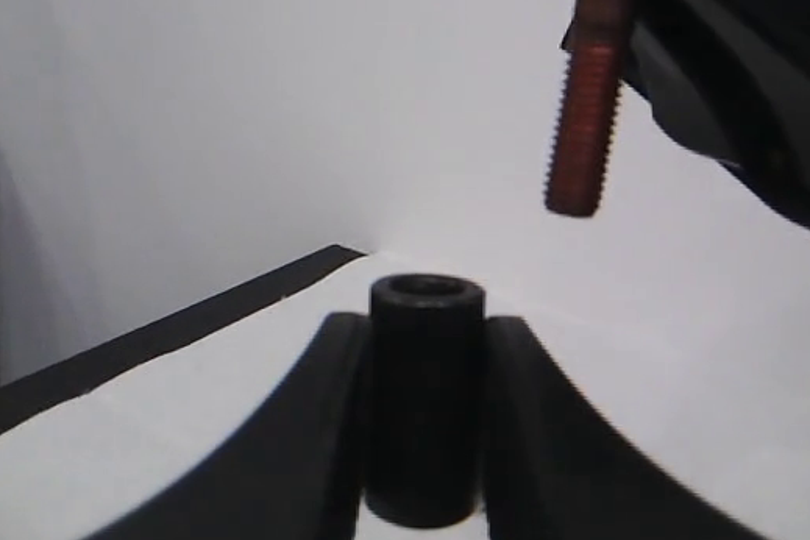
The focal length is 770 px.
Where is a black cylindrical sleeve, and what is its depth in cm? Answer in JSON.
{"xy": [423, 434], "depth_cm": 10.9}
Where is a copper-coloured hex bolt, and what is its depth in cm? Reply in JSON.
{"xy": [578, 130], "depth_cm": 11.7}
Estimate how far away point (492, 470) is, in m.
0.104
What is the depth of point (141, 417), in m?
0.580
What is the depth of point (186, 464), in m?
0.535
